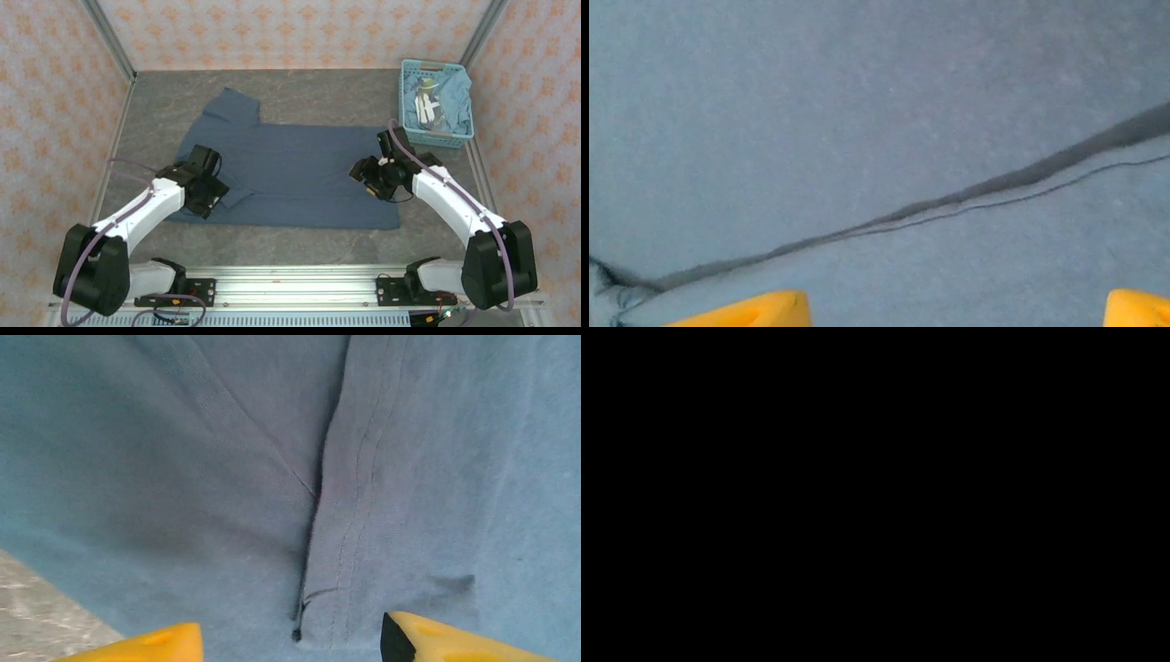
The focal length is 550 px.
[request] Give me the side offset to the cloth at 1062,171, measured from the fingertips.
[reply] 1.3 inches right
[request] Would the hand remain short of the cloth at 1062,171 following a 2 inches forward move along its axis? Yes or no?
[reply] Yes
